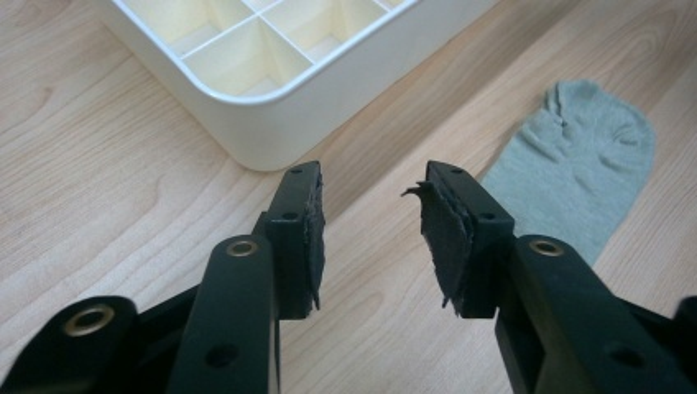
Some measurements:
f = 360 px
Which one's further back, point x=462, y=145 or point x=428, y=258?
Point x=462, y=145 is farther.

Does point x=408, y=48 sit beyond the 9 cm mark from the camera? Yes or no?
yes

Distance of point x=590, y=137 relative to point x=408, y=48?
The distance is about 13.5 cm.

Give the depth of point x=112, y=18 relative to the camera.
About 19.0 cm from the camera.

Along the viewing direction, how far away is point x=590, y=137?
Around 23.2 cm.

